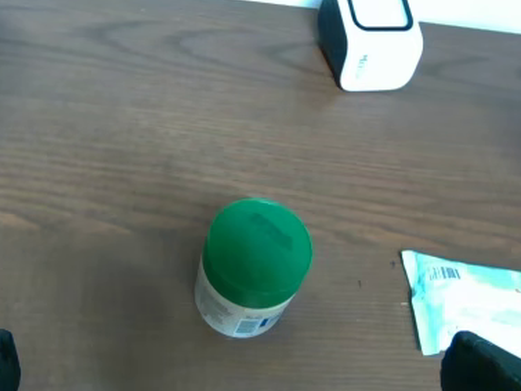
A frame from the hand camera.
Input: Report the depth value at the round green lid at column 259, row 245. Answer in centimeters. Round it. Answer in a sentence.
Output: The round green lid at column 259, row 245 lies at roughly 27 centimeters from the camera.
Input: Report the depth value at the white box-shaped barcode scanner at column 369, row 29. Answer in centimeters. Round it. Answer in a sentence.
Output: The white box-shaped barcode scanner at column 369, row 29 lies at roughly 46 centimeters from the camera.
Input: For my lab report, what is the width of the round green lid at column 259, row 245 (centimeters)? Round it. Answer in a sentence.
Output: The round green lid at column 259, row 245 measures 6 centimeters across.
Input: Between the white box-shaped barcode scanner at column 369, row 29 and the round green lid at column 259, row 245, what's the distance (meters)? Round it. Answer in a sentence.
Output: The distance from the white box-shaped barcode scanner at column 369, row 29 to the round green lid at column 259, row 245 is 0.30 meters.
